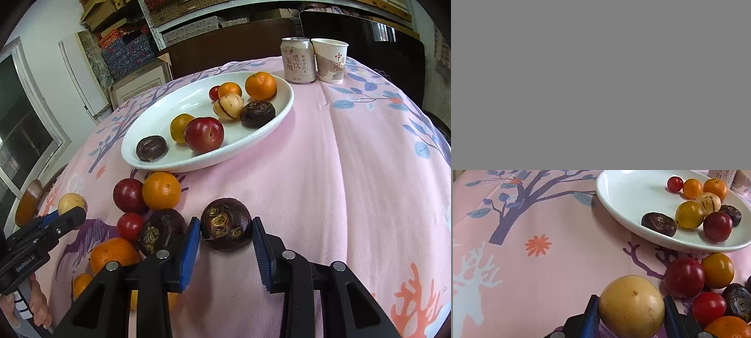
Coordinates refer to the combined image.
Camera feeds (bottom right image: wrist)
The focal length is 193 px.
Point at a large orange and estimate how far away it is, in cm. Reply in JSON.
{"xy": [728, 335], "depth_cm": 11.8}
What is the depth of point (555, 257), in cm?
19.3
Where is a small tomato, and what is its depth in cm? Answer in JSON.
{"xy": [709, 308], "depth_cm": 14.9}
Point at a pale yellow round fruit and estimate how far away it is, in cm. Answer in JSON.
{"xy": [631, 308], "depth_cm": 9.8}
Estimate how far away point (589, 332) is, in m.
0.09
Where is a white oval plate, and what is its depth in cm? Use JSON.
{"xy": [630, 193], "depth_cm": 29.9}
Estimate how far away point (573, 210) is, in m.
0.25
